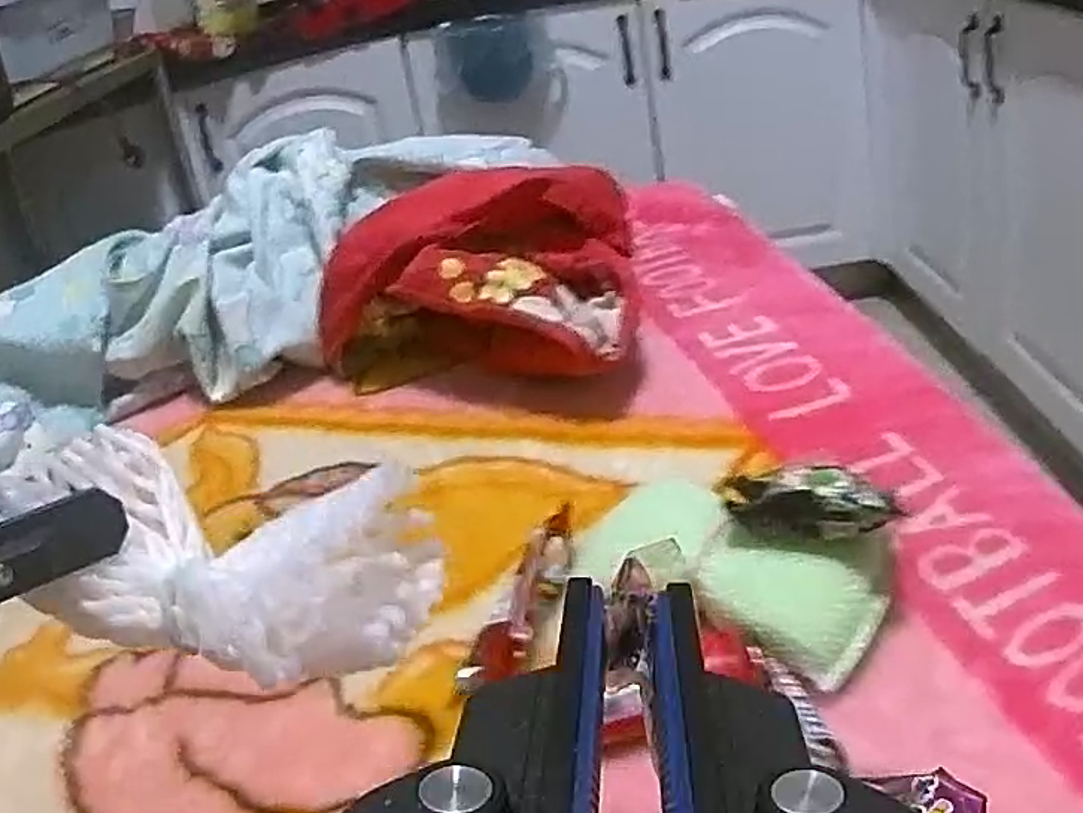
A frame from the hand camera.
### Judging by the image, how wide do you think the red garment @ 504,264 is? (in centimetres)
Close to 12.5cm.

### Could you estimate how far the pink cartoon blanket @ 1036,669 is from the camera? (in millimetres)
About 329mm.

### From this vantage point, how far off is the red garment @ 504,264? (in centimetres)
I'd say 54.6cm.

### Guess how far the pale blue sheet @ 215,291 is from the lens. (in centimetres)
I'd estimate 60.9cm.

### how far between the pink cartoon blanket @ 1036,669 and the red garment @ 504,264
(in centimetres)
About 37.2cm apart.

